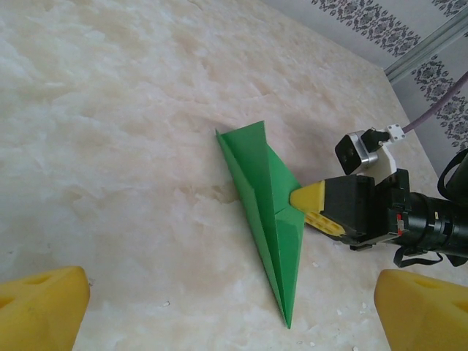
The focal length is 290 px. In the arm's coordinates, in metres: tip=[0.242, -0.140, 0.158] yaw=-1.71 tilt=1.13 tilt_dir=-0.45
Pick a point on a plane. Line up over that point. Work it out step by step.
Plane: at (267, 212)
Going straight down, the gripper lands at: (114, 324)
Error right in the image: about 0.105 m
Error up in the image: about 0.098 m
Image right, in the arm's axes = (cos(yaw), sin(yaw)) = (cos(-1.71), sin(-1.71)) = (-0.139, -0.990)
Image up, in the arm's axes = (-sin(yaw), cos(yaw)) = (0.990, -0.139)
Move = error right * image right + error up * image up = 0.105 * (-0.139, -0.990) + 0.098 * (0.990, -0.139) = (0.082, -0.118) m
Goal = tip + move = (0.242, -0.140) + (0.082, -0.118) = (0.324, -0.258) m
Length of the move = sqrt(0.082^2 + (-0.118)^2) = 0.144 m
Lined up to begin with (within 0.02 m)? 0.144 >= 0.02, so no
